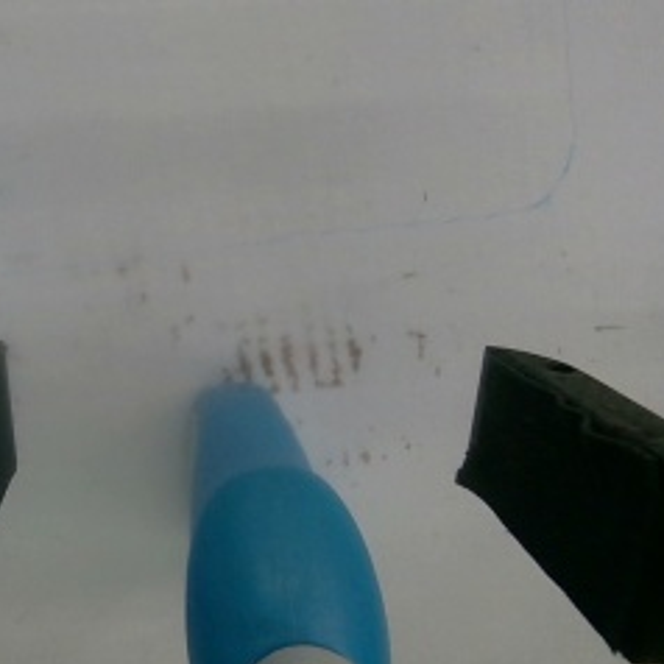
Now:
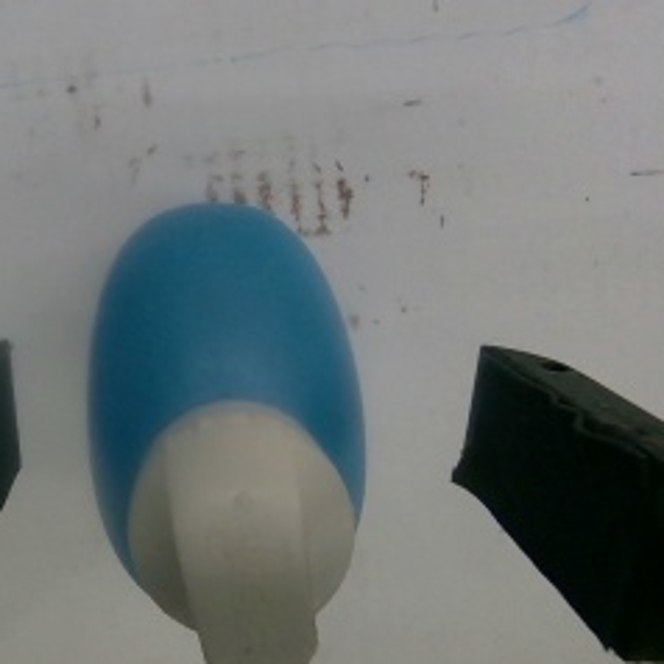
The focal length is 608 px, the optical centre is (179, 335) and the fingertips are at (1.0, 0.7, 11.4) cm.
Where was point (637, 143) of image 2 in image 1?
[598, 304]
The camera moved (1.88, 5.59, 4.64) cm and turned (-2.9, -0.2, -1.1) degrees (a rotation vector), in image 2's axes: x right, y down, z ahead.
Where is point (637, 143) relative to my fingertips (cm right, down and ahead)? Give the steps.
Same point in image 1: (598, 304)
Lens distortion: small
Without the rotation = (598, 304) rotated by (2.9, 0.2, 1.1) degrees = (603, 281)
Parallax in y = 281 - 143 = 138 px
Pixels from centre = 281 - 335 = -54 px
Depth = (focal length × move down - pixels from centre × move ahead) / parallax = (608 × 5.59 - (-54) × 4.64) / 138 = (3398.72 - (-250.56)) / 138 = 3649.28 / 138 = 26.4 cm
Right of the camera ≈ 20.2 cm
Down from the camera ≈ -8.4 cm
From the fingertips = (right, down, depth) - fingertips = (20.2, -8.4, 26.4) - (1.0, 0.7, 11.4) = (19.2, -9.1, 15.0) cm
Between the fingers? no
